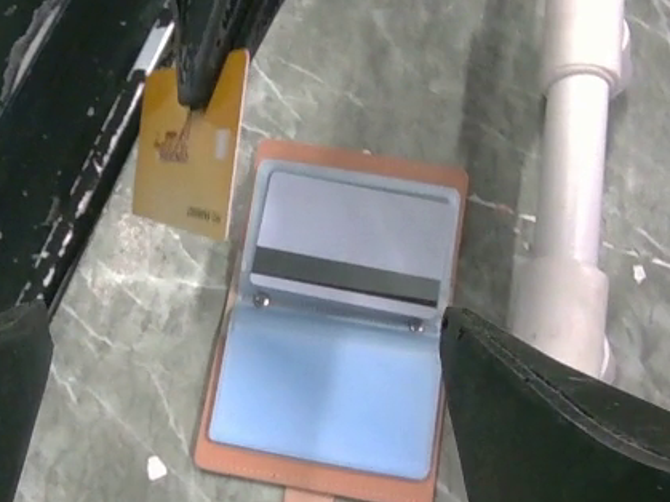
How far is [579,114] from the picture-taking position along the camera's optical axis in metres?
0.30

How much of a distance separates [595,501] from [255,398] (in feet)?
0.77

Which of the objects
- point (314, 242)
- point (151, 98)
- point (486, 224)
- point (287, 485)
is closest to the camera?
point (151, 98)

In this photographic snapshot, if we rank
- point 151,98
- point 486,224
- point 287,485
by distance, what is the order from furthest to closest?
1. point 486,224
2. point 287,485
3. point 151,98

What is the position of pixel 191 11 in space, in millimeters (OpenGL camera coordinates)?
(-43, 71, -202)

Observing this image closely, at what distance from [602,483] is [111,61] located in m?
0.34

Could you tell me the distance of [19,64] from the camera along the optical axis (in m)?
0.35

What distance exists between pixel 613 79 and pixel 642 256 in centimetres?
9.1

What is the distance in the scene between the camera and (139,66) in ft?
1.17

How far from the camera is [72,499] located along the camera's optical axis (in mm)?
296

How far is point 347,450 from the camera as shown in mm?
302

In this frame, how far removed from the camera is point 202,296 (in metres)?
0.33

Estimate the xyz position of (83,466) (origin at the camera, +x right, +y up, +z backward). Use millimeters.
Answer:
(-112, -96, -300)

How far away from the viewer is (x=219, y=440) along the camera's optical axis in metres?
0.30

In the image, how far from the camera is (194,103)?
0.21 meters

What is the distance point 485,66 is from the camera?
37.3cm

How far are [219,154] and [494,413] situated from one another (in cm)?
11.7

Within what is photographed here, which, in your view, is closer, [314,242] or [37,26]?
[314,242]

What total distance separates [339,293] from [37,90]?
190 millimetres

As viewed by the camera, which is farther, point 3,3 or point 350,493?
point 3,3

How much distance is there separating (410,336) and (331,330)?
0.117 ft

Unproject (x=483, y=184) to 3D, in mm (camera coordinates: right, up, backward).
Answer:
(73, 33, -354)

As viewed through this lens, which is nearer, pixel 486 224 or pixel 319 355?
pixel 319 355
